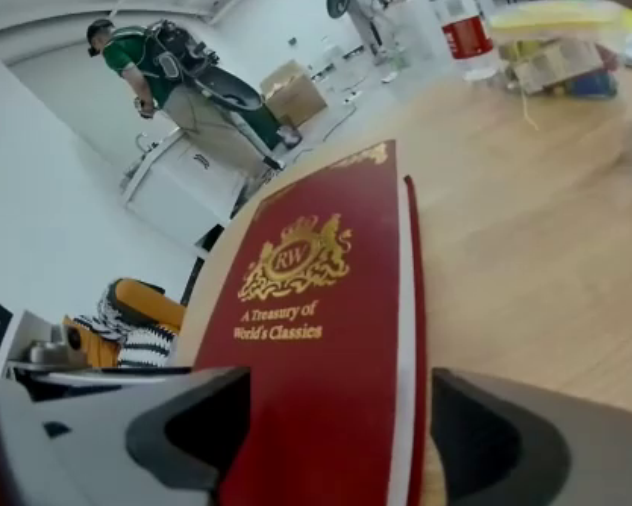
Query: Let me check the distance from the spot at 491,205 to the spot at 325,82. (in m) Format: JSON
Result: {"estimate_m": 4.52}
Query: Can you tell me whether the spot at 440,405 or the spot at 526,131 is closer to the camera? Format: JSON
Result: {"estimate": "spot at 440,405"}
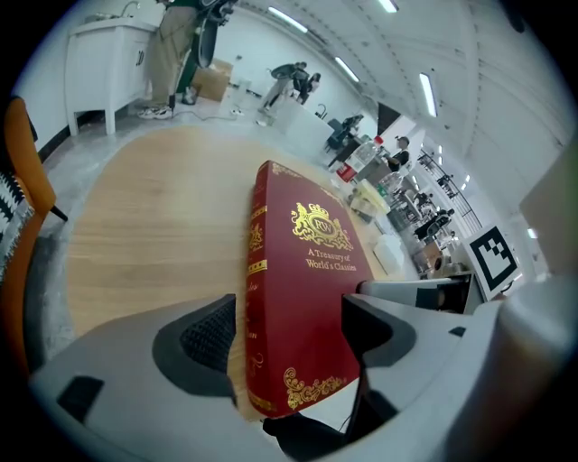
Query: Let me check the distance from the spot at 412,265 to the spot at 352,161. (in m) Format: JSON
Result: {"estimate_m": 4.26}
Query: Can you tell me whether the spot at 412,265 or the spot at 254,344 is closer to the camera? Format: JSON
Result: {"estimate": "spot at 254,344"}
